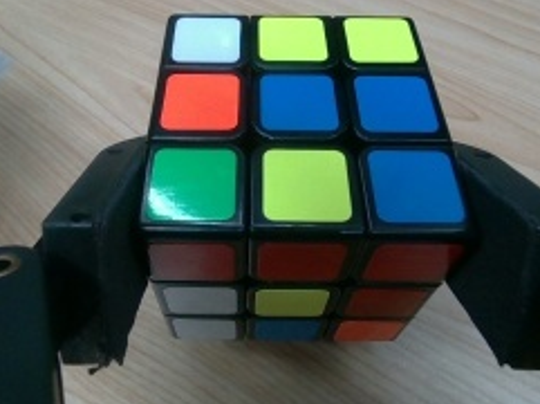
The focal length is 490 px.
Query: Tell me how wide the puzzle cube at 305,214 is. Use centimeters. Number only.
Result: 4.8
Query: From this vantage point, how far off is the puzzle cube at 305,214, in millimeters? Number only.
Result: 70
